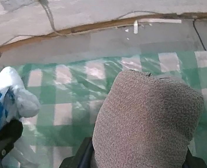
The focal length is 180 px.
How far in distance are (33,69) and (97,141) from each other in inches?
10.82

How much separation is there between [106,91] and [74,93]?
0.174ft

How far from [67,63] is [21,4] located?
0.684 m

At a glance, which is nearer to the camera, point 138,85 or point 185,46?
point 138,85

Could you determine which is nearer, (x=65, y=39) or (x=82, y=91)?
(x=82, y=91)

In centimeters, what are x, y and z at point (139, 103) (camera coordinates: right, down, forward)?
(1.7, 0.9, 8.5)

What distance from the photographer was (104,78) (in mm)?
285

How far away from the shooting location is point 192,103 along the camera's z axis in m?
0.082

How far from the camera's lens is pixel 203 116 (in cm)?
23.4

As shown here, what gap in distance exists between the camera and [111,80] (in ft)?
0.927

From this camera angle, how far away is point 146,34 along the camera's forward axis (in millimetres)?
807

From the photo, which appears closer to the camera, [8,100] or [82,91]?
[8,100]

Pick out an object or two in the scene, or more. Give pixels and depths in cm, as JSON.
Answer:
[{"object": "rolled grey knit cloth", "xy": [144, 138], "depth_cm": 8.2}]

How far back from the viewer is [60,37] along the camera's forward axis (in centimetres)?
94.5

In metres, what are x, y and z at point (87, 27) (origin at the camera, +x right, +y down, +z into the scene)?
(-0.090, -0.289, 0.902)

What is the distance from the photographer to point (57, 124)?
10.90 inches

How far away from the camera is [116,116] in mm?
91

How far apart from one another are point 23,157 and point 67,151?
104mm
